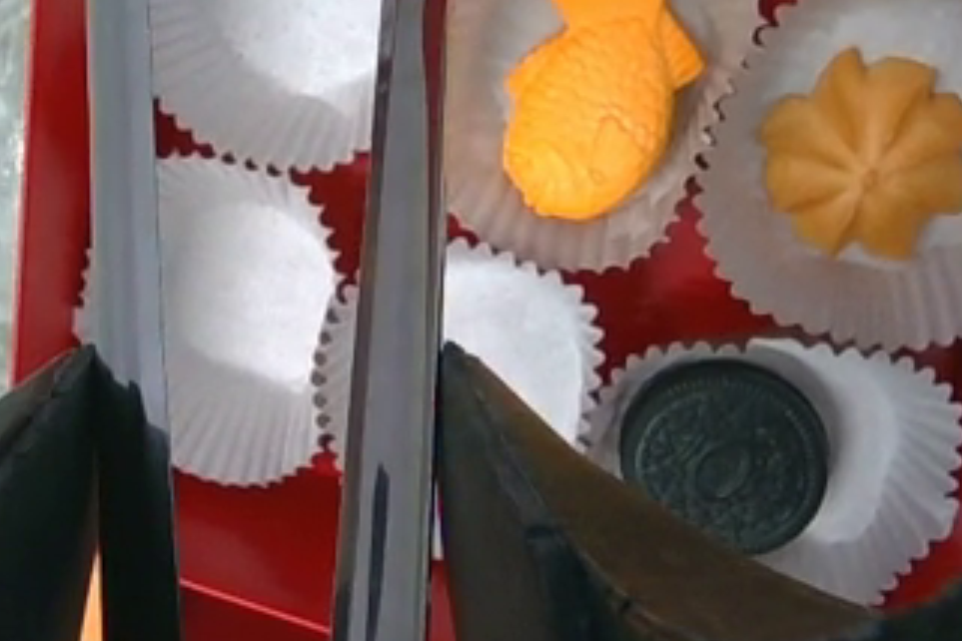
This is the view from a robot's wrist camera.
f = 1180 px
Would cropping away the left half of the photo leave the part of the tray at (259, 549) in it?
Answer: no
Zoomed in at the bottom of this image and scrolling up, which of the dark round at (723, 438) or the fish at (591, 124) comes into view first?
Answer: the dark round
